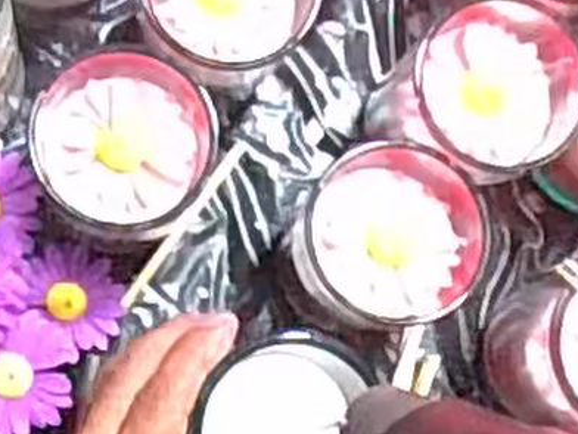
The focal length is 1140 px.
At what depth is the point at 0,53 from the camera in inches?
17.57

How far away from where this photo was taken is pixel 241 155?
0.526 m

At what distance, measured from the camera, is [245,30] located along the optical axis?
18.28 inches

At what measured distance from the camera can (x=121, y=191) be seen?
443 millimetres

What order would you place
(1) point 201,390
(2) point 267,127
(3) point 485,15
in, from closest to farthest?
(1) point 201,390, (3) point 485,15, (2) point 267,127

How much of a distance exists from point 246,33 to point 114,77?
5.7 cm

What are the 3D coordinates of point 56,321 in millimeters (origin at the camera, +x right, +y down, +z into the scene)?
(-100, 45, 487)

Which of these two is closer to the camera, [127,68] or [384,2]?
[127,68]

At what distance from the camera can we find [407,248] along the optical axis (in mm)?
457

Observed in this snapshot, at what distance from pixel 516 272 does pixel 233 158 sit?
140 mm

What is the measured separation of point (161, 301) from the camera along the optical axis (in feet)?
1.665

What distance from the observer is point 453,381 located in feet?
1.713

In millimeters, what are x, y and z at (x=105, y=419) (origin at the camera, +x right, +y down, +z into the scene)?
(-66, 74, 412)

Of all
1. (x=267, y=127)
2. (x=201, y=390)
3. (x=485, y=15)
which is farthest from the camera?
(x=267, y=127)

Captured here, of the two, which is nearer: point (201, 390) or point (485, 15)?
point (201, 390)

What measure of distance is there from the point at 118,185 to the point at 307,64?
5.20 inches

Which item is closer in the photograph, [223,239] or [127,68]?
[127,68]

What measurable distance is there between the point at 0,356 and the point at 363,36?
22.3 centimetres

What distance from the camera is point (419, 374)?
0.517m

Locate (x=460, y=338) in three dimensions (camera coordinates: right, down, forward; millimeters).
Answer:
(77, 55, 528)

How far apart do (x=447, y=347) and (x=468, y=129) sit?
11.4cm

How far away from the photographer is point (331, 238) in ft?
1.501

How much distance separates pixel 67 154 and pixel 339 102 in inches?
5.74
